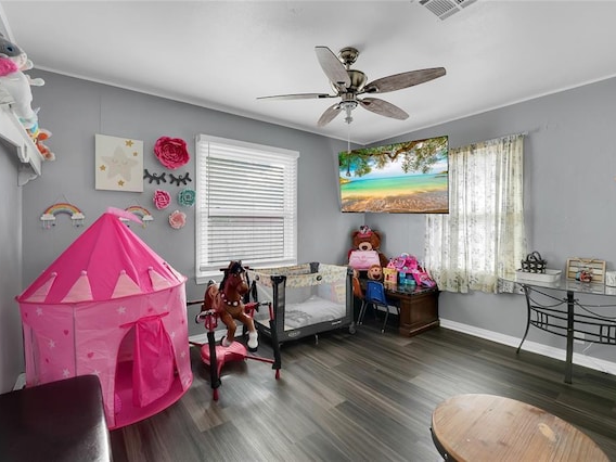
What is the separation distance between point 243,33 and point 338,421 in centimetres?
265

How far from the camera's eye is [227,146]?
11.2ft

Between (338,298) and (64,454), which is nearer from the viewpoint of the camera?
(64,454)

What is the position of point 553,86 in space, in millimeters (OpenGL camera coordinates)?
(2289, 1348, -2749)

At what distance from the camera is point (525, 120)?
10.0 ft

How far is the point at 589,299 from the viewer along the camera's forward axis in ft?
8.78

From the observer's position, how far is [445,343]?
3.25m

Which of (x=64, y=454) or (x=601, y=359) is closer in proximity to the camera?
(x=64, y=454)

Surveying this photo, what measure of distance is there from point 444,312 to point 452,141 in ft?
7.03

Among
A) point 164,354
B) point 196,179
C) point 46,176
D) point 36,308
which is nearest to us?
point 36,308

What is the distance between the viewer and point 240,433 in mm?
1870

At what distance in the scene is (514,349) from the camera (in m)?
3.06

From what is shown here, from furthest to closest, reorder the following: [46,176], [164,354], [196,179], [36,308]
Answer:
[196,179], [46,176], [164,354], [36,308]

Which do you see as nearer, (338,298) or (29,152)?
(29,152)

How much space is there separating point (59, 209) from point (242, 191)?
1.68 meters

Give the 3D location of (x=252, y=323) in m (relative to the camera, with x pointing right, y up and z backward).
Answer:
(-0.44, -0.74, -2.40)

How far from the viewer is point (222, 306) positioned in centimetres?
241

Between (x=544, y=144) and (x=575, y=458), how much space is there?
9.33ft

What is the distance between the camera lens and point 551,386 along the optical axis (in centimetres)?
238

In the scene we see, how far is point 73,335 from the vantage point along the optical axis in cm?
176

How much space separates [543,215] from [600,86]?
120 cm

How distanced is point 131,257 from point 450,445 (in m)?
2.12

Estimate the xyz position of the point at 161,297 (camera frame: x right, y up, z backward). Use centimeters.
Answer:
(-100, -45, -205)
